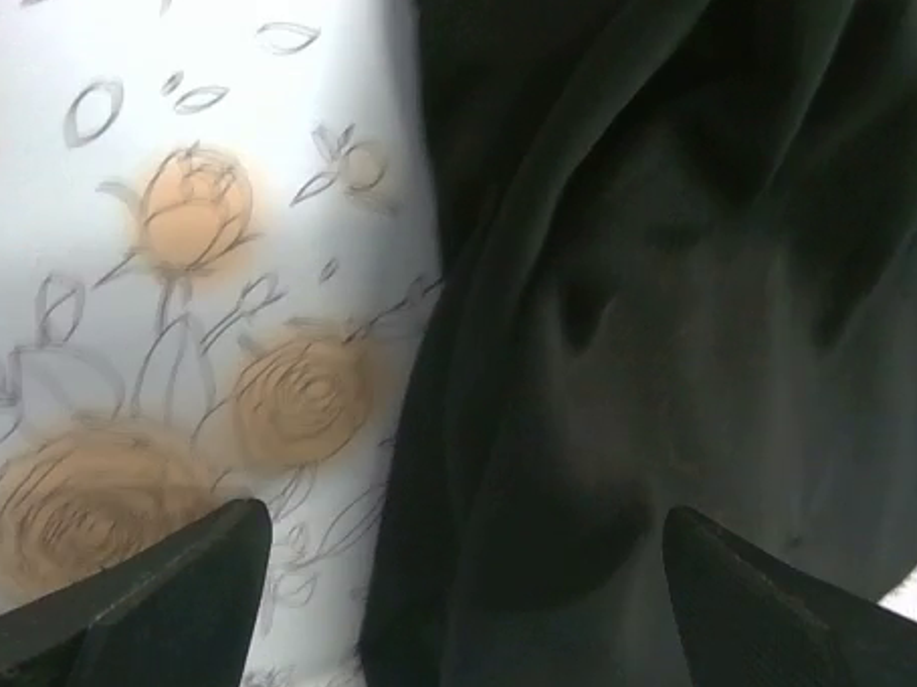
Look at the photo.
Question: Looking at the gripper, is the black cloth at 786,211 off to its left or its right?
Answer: right

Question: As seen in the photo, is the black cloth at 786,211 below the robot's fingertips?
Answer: no

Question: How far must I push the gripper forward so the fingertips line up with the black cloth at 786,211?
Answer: about 0.044 m

